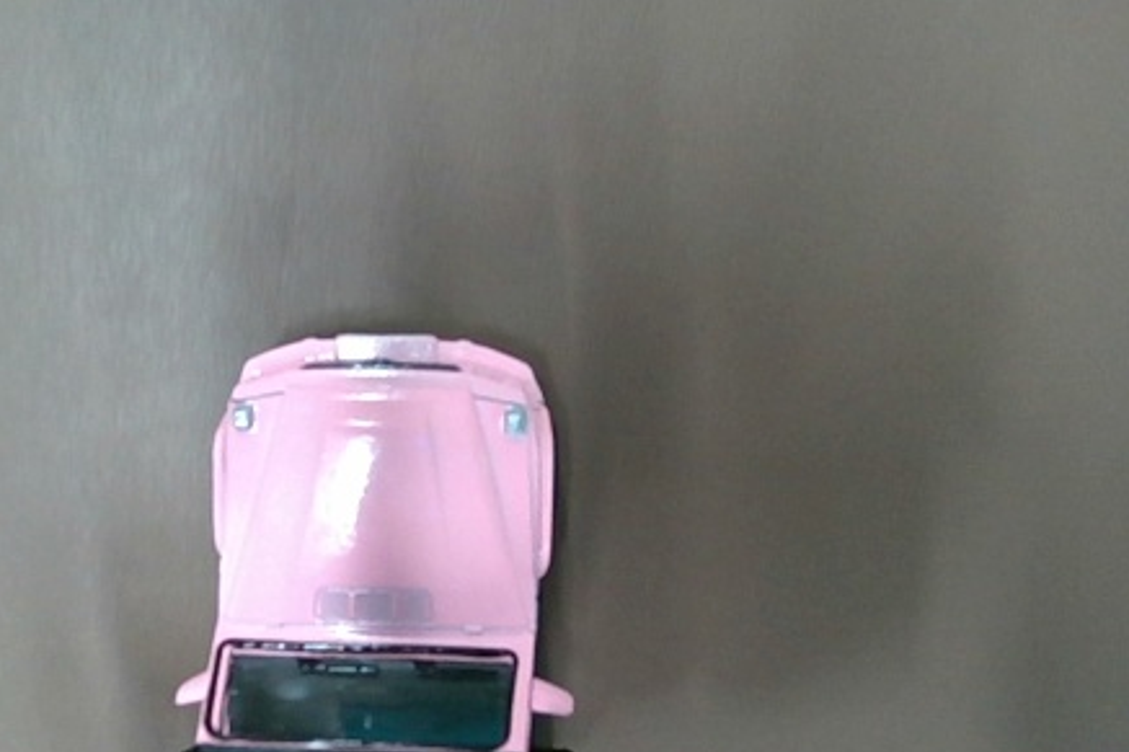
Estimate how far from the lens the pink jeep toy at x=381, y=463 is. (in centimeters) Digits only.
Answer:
14.0
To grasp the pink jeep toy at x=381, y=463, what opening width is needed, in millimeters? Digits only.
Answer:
48
